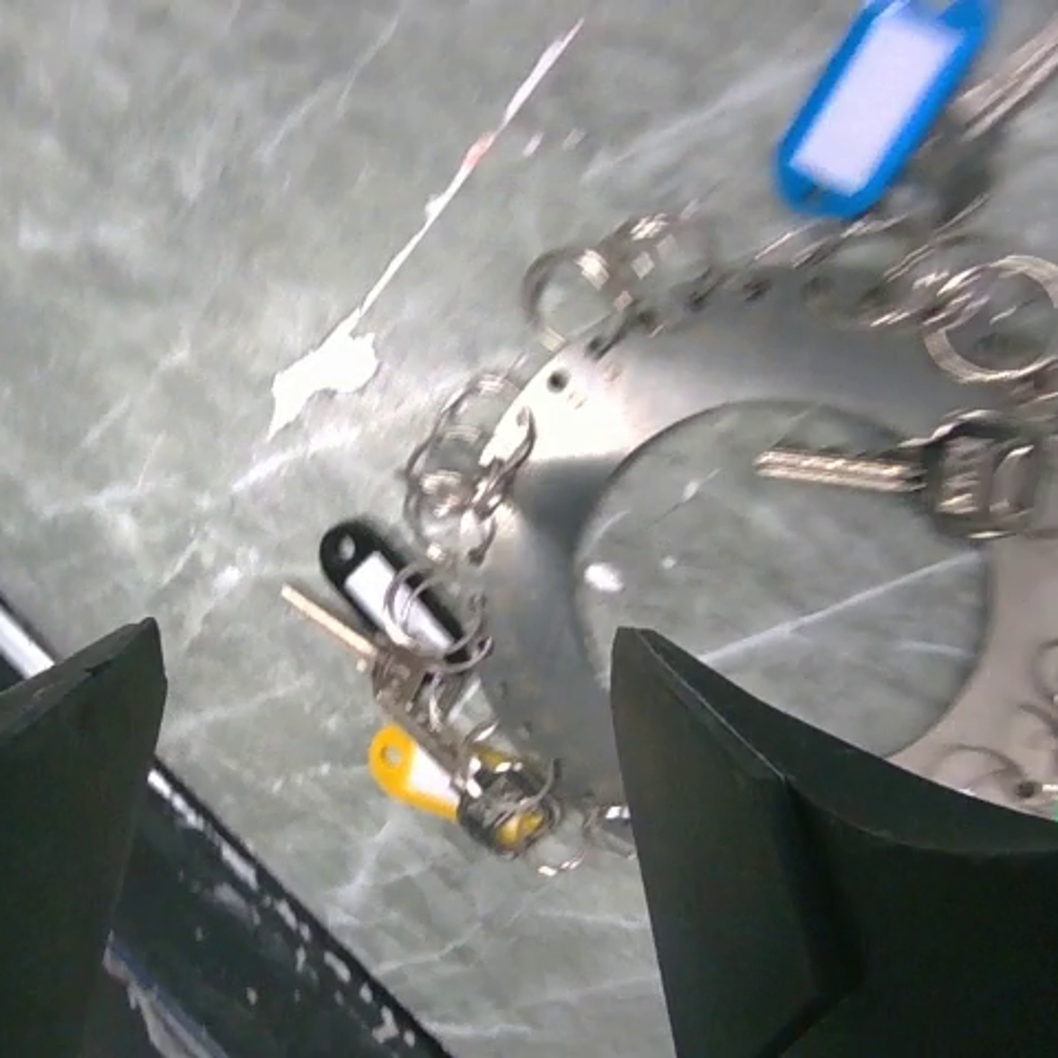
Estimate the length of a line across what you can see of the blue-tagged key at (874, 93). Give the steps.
Actual span ≈ 2.2 cm
Opposite edges: (830, 64), (930, 129)
Apparent span = √((930 - 830)² + (129 - 64)²) = 119 px
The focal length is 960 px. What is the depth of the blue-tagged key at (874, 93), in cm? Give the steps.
Depth = focal length × actual span / apparent span = 960 × 2.2 / 119 = 17.7 cm
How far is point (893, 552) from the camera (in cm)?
19.9
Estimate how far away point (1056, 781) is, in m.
0.198
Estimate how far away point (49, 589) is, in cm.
27.8
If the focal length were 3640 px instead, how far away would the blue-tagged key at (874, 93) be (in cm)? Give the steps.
Depth = focal length × actual span / apparent span = 3640 × 2.2 / 119 = 67.3 cm
